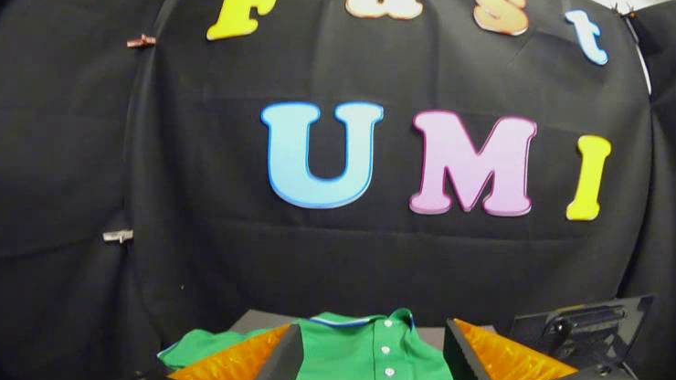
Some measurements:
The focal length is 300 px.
**Work out how far the grey table at 258,319 is from the camera's viewpoint.
[a] 10.8cm
[b] 17.0cm
[c] 26.8cm
[d] 42.2cm**
d

**Find the real distance, not the image one, between the grey table at 258,319 and point 335,74.
[a] 48.6cm
[b] 75.9cm**
b

**What's the length of the vector from point 326,89 to point 383,126?
[a] 31.2cm
[b] 14.6cm
[c] 21.3cm**
c

**i need the depth for point 406,25
[a] 79.3cm
[b] 137.5cm
[c] 238.4cm
[d] 413.4cm**
a

**From this vantage point, how far off is point 326,89?
[a] 43.3cm
[b] 84.3cm**
b

**I'd like the distance from the camera to point 298,239.
[a] 207.7cm
[b] 89.2cm
[c] 136.1cm**
b

**Please report the distance between the lens and point 321,82.
[a] 84.3cm
[b] 125.0cm
[c] 274.4cm
[d] 185.2cm**
a

